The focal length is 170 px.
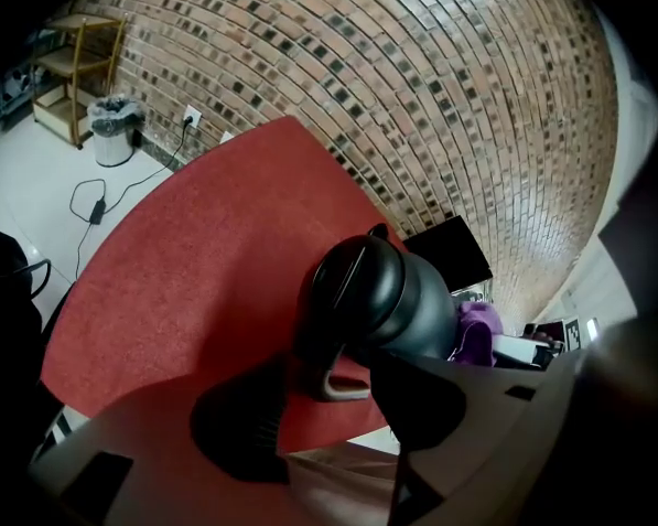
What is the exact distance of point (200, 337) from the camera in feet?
0.320

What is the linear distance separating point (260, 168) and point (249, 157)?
0.88 inches

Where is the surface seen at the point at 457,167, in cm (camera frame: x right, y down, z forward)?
(58.4, -43.5, 57.9)

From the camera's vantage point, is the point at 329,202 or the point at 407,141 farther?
the point at 407,141

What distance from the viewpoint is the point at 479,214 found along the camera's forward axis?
29.11 inches

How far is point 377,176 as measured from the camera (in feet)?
2.292

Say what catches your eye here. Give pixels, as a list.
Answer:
- kettle (383, 297)

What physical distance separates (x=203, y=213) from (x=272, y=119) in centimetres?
68.4

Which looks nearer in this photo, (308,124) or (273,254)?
(273,254)

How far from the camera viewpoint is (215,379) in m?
0.093

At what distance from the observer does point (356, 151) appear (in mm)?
621

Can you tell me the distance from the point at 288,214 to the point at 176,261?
5.74 inches

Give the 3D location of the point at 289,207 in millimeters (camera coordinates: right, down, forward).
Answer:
(-55, -77, 222)

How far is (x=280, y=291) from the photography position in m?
0.167

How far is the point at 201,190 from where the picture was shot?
13.3cm

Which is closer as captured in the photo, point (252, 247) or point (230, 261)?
point (230, 261)

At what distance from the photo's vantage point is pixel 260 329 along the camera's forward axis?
0.448ft

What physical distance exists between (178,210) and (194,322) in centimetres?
9.7
